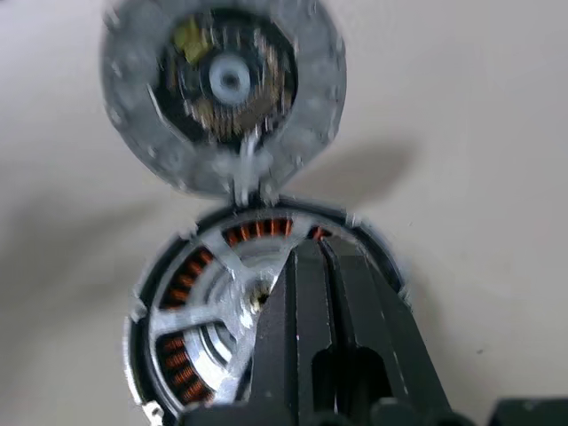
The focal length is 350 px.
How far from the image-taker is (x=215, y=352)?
0.112 metres

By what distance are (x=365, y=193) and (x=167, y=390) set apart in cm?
11.8

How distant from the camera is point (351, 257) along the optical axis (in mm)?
80

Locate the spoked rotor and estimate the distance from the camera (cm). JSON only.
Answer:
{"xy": [221, 259], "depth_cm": 12.2}

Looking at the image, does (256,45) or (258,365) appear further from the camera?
(256,45)

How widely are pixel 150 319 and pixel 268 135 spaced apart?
0.259 ft

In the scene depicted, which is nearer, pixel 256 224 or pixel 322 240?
pixel 322 240

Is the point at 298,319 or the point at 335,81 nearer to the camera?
the point at 298,319

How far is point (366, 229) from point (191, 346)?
6.9 cm

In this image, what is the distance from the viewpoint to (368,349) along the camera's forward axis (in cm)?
6.0

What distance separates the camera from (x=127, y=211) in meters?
0.194

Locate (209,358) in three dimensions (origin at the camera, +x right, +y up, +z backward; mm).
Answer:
(-23, -48, -114)

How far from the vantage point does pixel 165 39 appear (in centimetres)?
12.7

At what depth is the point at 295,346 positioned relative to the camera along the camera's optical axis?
2.42 inches

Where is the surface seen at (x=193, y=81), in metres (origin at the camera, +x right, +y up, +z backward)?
(-0.033, 0.049, -0.132)

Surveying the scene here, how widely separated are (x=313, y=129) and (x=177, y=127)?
5.3 centimetres

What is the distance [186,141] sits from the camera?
0.134m

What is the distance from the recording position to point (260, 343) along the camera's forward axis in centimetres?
6.6
